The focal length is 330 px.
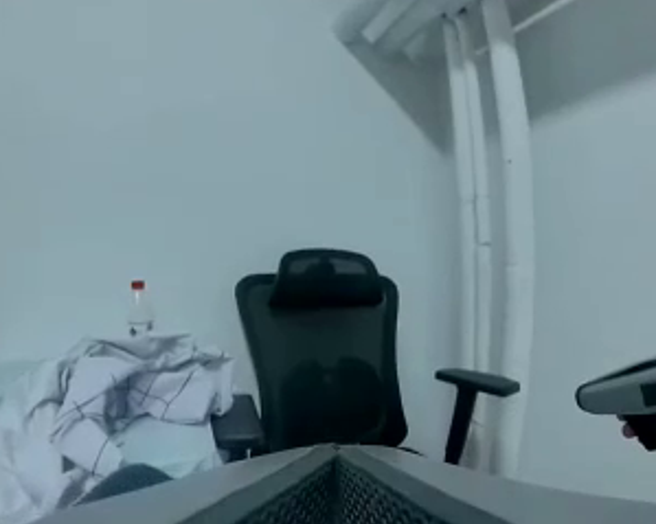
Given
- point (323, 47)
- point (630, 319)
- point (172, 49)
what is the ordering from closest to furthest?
point (630, 319) < point (172, 49) < point (323, 47)

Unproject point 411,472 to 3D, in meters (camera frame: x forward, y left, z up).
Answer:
(0.082, -0.024, -0.060)

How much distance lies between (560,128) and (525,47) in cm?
36.1

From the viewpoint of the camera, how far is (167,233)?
887 millimetres

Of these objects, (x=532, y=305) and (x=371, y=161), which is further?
(x=371, y=161)

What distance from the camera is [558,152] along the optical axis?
91.8 cm

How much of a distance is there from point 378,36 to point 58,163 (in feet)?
4.091

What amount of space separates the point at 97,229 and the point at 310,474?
0.965 meters

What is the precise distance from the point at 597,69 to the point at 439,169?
71.5 centimetres

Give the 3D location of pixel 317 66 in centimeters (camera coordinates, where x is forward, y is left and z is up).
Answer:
(114.1, 3.9, 72.4)

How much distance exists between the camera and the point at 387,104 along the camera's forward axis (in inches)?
50.20

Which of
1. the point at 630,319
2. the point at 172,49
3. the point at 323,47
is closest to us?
the point at 630,319

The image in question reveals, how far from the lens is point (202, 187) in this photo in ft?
3.080

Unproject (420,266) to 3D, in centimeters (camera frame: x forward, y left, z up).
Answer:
(128.5, -36.4, -1.5)

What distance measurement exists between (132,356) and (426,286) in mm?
1064

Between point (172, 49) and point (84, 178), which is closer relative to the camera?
point (84, 178)

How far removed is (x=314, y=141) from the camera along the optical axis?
43.88 inches

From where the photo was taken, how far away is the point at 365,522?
0.079 m

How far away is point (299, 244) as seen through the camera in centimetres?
106.3

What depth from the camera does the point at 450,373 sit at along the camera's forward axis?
76.7 cm

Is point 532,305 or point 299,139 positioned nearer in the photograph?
point 532,305

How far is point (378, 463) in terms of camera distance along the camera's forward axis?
0.286 ft

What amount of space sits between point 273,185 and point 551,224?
2.942 feet
